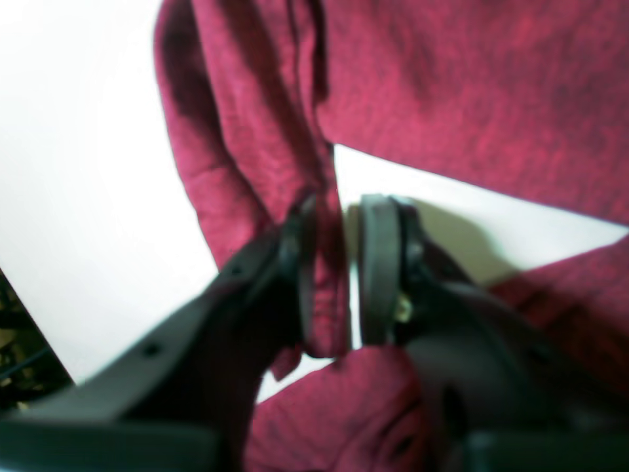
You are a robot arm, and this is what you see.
The range from the camera to the spot at (147,383) is 5.6 cm.
Along the camera's viewing axis, the spot at (607,204) is 7.9 cm out.
From the look of it, the spot at (368,179) is 11.1 cm from the camera.
The segment joining the spot at (590,176) and the spot at (559,150) has a length of 0.9 cm.
Measured from the camera, the spot at (446,47) is 9.3 cm away.
The straight-line distance between the spot at (147,383) and the spot at (607,204) is 10.2 cm.
Seen from the camera, the spot at (590,176) lies at a depth of 8.0 cm.
The camera is separated from the spot at (491,145) by 9.1 cm.
